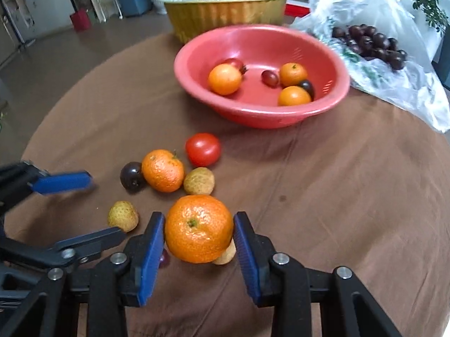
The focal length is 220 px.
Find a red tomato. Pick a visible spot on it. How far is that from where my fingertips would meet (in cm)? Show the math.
Where the fingertips would meet: at (200, 222), depth ≈ 12.9 cm
Red tomato: at (202, 147), depth ≈ 19.0 cm
Ahead = object depth - fingertip depth = 19.0 - 12.9 = 6.1 cm
Right of the fingertips ≈ 0.2 cm
Down from the fingertips ≈ -4.9 cm
Distance = sqrt(ahead^2 + right^2 + down^2) = sqrt(6.1^2 + 0.2^2 + (-4.9)^2) = 7.8 cm
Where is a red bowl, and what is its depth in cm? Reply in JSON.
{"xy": [264, 46], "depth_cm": 26.7}
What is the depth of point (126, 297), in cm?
6.3
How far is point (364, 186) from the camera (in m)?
0.168
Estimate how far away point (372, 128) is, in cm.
20.3
